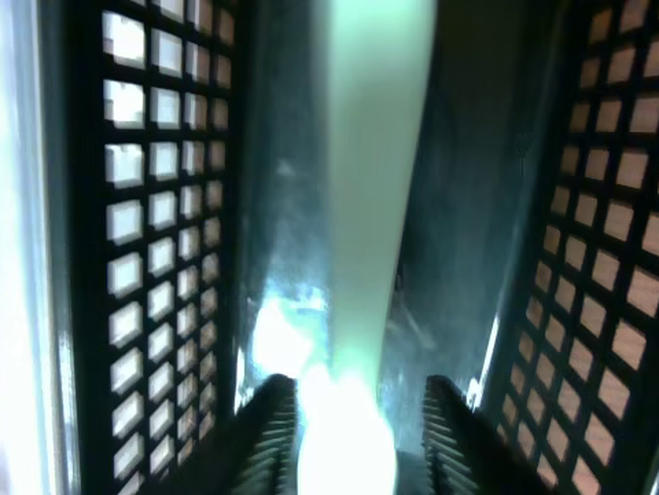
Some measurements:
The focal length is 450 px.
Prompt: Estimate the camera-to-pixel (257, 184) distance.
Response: approx. 15.8 cm

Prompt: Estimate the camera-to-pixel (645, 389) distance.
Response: approx. 9.0 cm

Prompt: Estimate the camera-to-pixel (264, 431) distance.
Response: approx. 7.3 cm

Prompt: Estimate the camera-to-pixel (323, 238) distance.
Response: approx. 16.1 cm

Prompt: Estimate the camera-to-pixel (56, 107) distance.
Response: approx. 7.7 cm

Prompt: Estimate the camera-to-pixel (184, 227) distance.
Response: approx. 12.5 cm

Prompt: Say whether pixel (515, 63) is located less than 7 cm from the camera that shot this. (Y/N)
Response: N

